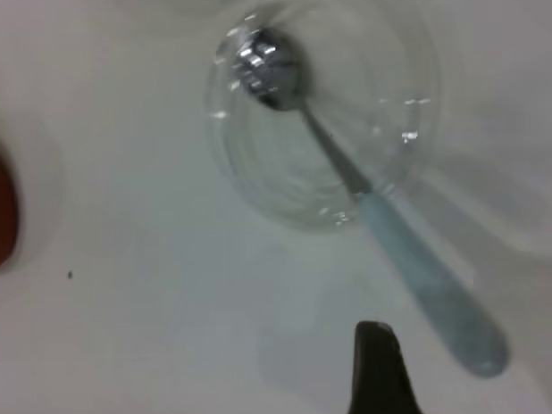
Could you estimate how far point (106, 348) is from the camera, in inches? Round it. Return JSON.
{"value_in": 12}
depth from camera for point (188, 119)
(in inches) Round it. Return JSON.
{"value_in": 10}
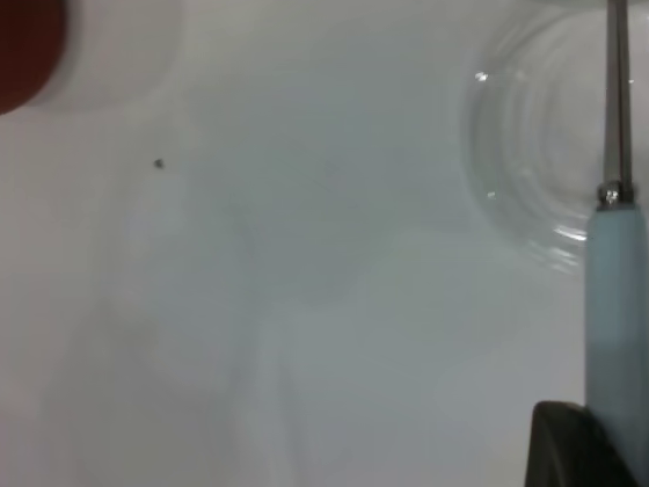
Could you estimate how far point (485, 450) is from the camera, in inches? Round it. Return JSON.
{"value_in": 10}
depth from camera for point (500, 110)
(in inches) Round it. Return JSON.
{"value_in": 9}
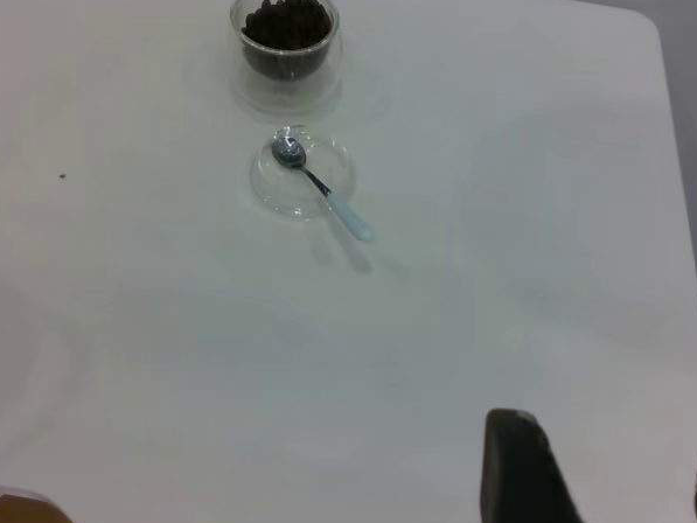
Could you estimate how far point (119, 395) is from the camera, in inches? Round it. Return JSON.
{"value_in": 18}
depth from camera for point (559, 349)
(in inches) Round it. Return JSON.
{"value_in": 20}
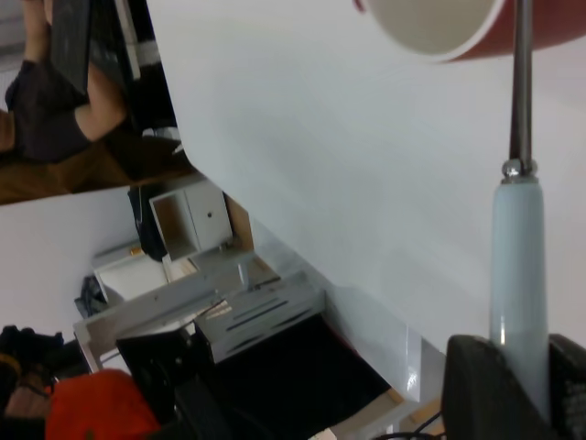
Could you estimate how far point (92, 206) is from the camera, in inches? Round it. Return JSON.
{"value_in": 125}
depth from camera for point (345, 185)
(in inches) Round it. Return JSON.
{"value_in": 18}
